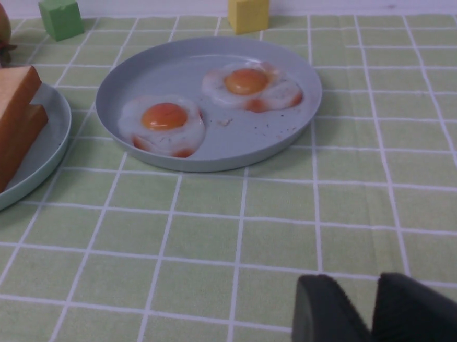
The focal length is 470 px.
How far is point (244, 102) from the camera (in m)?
0.40
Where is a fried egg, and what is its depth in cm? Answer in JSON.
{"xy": [161, 124], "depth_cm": 38.4}
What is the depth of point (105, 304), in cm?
27.6
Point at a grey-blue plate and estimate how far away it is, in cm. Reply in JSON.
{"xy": [166, 69], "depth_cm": 45.7}
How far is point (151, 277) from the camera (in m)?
0.29
